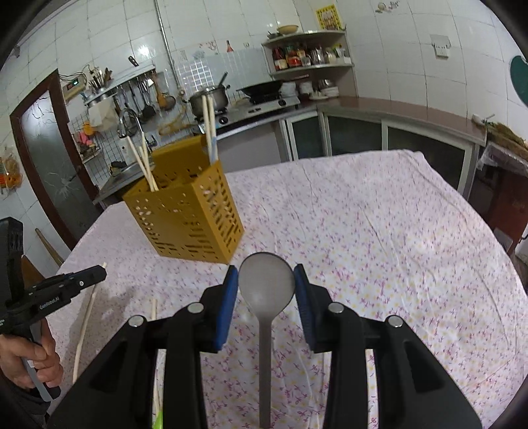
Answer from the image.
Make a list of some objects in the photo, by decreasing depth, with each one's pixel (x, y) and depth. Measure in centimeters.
1. metal cooking pot: [322, 84]; 152.0 cm
2. black frying pan: [257, 90]; 121.1 cm
3. gas stove: [244, 109]; 111.9 cm
4. metal cooking pot: [220, 100]; 110.2 cm
5. metal faucet: [122, 133]; 93.3 cm
6. wooden chopstick: [214, 156]; 26.1 cm
7. yellow utensil holder: [193, 215]; 24.2 cm

